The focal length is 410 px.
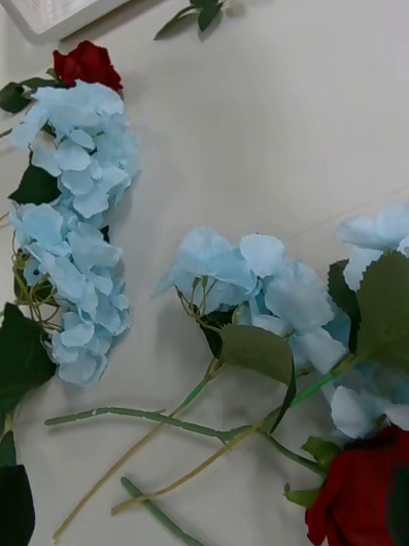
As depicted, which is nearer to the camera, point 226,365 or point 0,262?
point 226,365

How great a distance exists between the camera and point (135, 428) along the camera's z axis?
1.085 ft

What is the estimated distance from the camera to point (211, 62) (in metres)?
0.509

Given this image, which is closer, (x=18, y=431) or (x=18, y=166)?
(x=18, y=431)

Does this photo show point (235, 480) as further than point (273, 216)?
No

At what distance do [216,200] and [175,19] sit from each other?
13.05 inches

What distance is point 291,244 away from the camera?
0.358m

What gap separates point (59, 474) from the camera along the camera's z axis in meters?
0.335

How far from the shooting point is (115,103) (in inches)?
16.96

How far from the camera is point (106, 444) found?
1.093 ft

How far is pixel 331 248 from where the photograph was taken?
0.345 metres

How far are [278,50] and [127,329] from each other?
1.211 feet

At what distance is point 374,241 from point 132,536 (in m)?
0.268

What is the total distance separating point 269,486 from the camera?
0.280m

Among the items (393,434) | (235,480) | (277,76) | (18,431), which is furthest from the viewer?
(277,76)

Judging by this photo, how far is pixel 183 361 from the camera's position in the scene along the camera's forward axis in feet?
1.126

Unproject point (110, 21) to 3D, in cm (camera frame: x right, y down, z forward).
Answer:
(-14.9, -40.0, 63.9)

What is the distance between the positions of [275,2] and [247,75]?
0.131 metres

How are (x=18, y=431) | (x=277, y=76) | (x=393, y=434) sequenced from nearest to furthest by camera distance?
(x=393, y=434)
(x=18, y=431)
(x=277, y=76)

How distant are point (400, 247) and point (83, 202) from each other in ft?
0.977

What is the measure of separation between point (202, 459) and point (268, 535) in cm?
6.6

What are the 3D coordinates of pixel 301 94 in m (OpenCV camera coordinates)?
(0.104, -0.191, 0.435)

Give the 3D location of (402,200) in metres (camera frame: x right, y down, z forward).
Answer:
(0.167, -0.061, 0.343)
